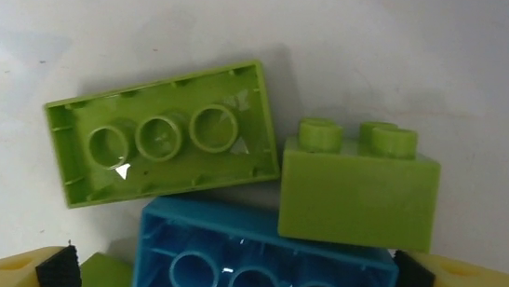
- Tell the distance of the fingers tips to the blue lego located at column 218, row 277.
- 5 mm.
